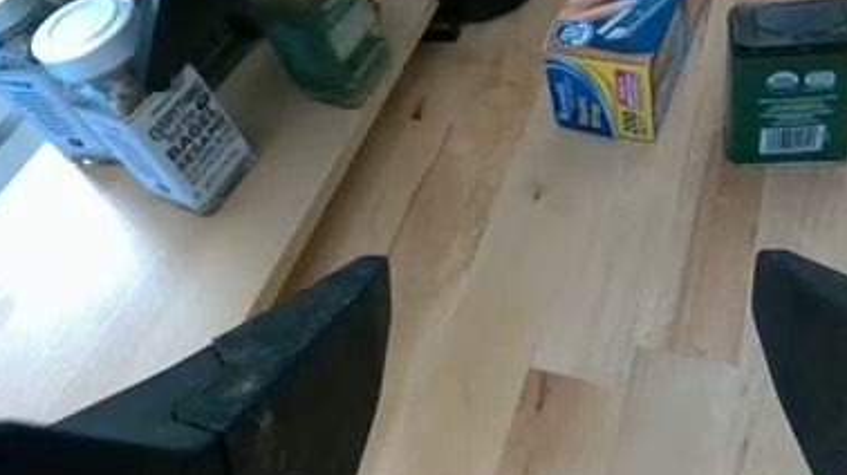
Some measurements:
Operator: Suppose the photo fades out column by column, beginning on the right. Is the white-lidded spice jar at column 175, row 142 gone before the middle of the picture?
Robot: no
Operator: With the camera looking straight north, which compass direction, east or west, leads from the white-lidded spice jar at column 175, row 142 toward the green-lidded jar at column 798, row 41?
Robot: east
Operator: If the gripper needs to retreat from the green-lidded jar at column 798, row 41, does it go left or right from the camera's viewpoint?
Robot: left
